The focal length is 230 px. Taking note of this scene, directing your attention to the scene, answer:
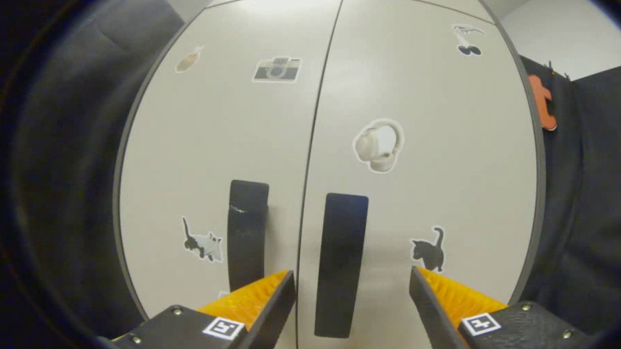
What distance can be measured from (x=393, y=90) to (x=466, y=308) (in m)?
0.212

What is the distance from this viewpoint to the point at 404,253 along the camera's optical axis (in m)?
0.172

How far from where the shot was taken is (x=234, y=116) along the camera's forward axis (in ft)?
0.700

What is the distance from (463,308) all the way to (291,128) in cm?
20.4

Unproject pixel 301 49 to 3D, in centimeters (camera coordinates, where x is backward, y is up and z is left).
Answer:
(-21.3, 16.0, 1.7)

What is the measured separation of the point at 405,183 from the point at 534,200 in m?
0.175

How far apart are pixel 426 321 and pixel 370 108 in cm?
19.9

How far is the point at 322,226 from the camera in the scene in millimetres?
184

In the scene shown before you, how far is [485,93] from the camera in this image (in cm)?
17.6

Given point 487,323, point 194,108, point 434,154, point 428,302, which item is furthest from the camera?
point 194,108

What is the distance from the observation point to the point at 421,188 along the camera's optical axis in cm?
17.7

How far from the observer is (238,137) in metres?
0.209

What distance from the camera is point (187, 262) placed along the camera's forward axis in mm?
202

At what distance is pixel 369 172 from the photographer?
18.6cm

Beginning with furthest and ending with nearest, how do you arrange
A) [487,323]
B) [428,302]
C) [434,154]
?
[434,154] > [428,302] > [487,323]

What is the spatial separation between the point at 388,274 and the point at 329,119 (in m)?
0.173

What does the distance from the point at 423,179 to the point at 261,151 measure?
152mm

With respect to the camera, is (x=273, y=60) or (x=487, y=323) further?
(x=273, y=60)

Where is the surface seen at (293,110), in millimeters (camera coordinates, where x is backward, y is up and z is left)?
(-204, 70, 17)

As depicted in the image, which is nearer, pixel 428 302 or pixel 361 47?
pixel 428 302

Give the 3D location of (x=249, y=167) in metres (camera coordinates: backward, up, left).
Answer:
(-0.202, 0.007, 0.057)

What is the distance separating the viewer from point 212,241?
0.200 metres
